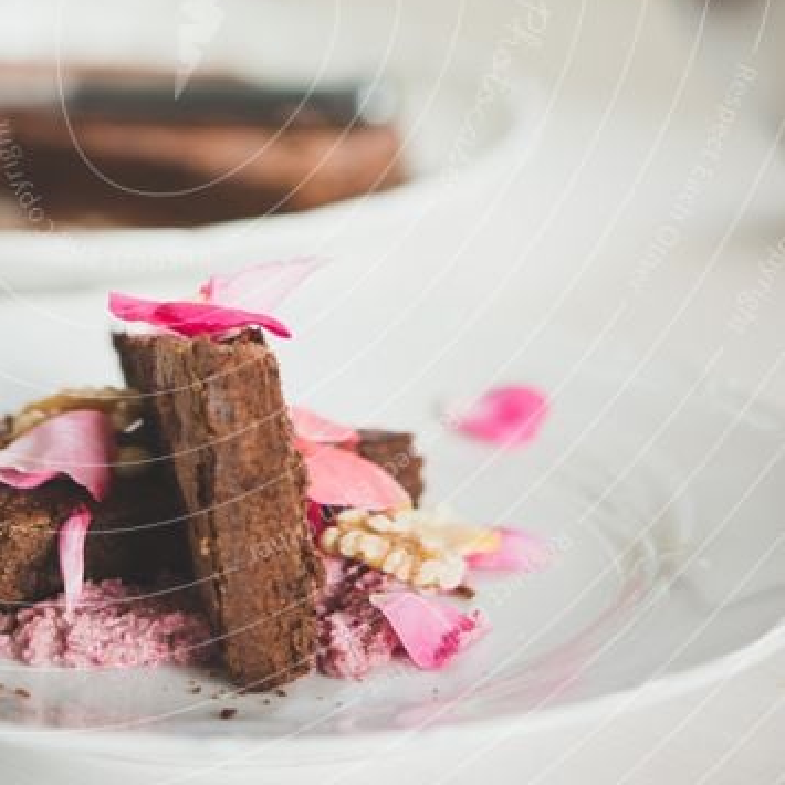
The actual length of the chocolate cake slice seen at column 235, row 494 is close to 78 mm.
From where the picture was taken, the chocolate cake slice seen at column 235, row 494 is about 656 mm away.
